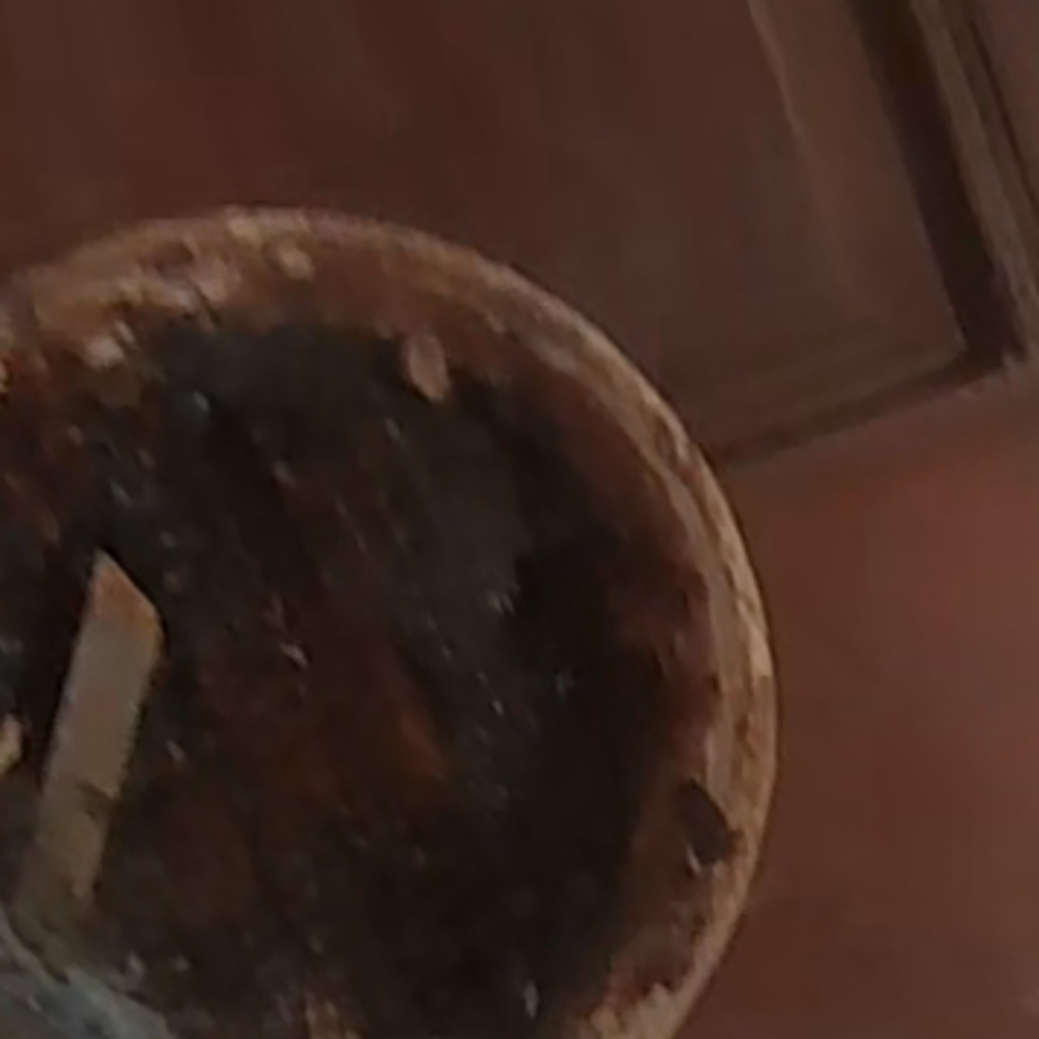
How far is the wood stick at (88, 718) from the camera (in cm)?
37.7
